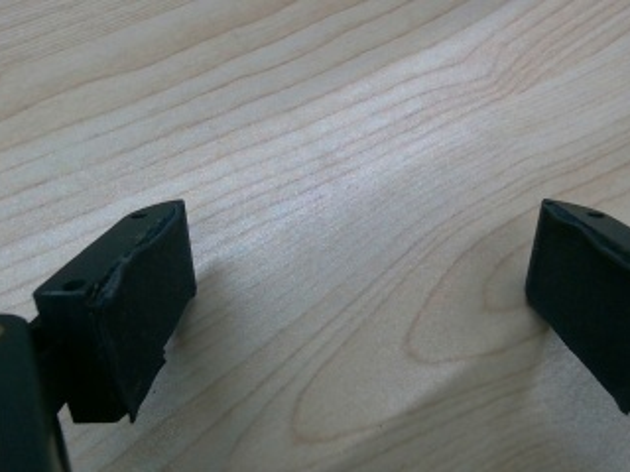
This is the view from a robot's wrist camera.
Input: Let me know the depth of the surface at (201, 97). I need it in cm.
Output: roughly 12.6 cm
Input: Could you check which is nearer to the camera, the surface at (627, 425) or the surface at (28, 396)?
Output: the surface at (28, 396)
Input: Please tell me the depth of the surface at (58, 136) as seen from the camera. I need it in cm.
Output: roughly 12.1 cm
